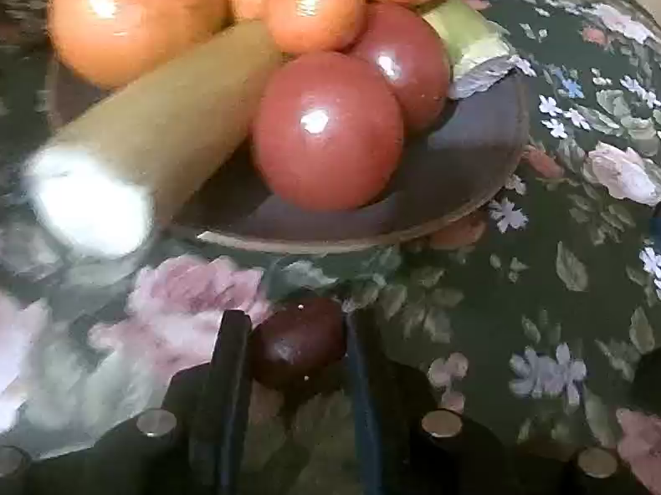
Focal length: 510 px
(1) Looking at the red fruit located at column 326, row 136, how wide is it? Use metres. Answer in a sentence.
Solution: In reality, the red fruit located at column 326, row 136 is 0.044 m wide.
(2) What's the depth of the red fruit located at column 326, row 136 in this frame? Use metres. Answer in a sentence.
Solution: From the lens, the red fruit located at column 326, row 136 is about 0.140 m away.
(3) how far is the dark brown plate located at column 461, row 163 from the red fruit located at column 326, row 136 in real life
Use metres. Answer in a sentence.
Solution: Going straight from the red fruit located at column 326, row 136 to the dark brown plate located at column 461, row 163 covers 0.065 m.
